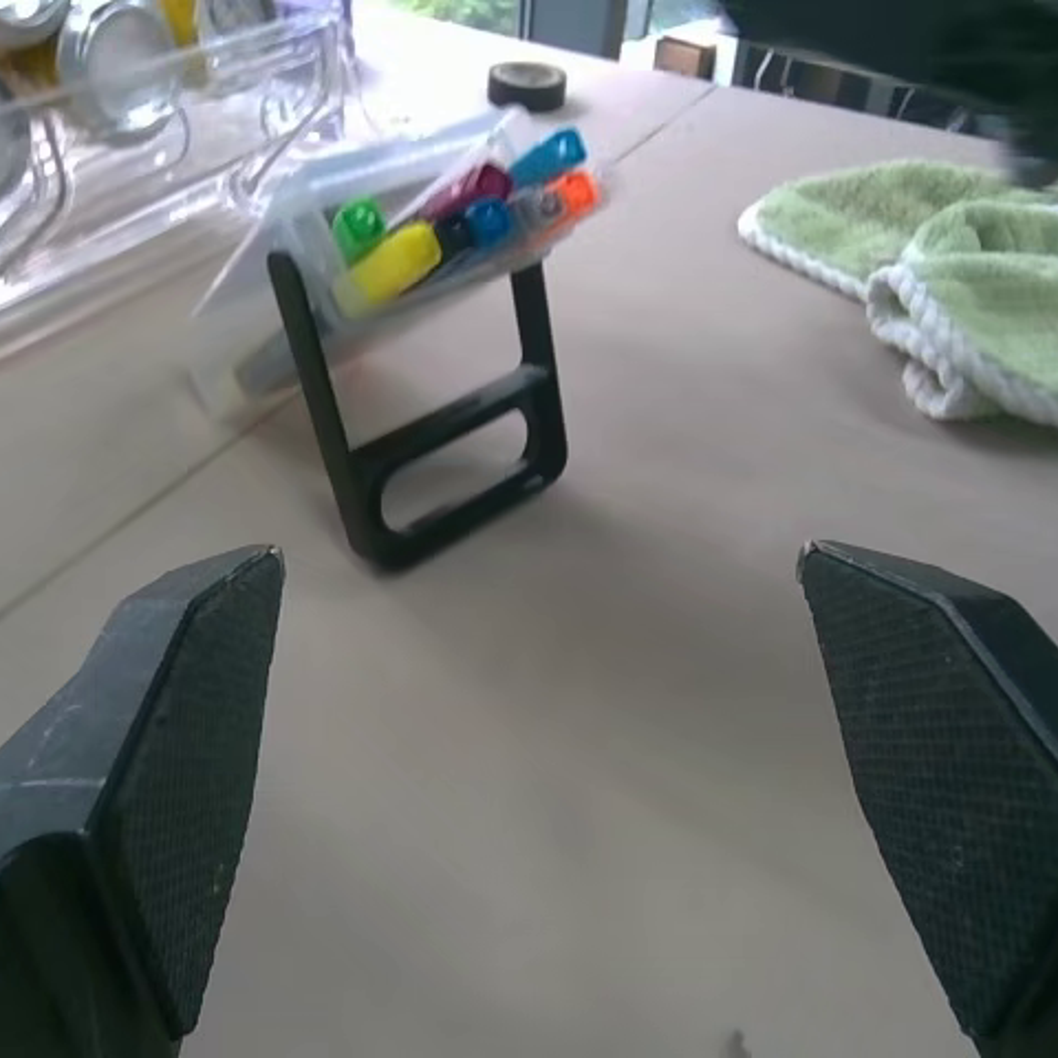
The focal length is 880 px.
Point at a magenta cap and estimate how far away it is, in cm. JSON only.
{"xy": [477, 192], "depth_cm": 20.4}
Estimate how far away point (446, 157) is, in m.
0.23
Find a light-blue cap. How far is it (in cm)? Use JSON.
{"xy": [549, 157], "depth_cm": 20.4}
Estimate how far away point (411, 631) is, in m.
0.24
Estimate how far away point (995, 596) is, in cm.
7.5
